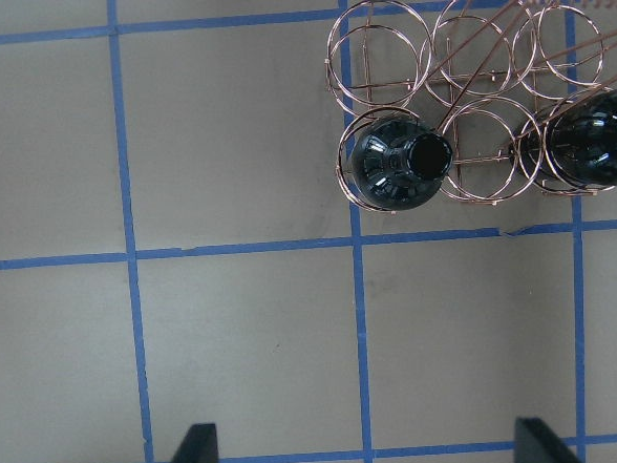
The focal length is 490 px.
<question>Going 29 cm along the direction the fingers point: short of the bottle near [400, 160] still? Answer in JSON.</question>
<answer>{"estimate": false}</answer>
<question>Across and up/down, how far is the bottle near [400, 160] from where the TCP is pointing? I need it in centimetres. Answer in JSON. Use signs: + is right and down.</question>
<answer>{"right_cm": 3.2, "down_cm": -10.1}</answer>
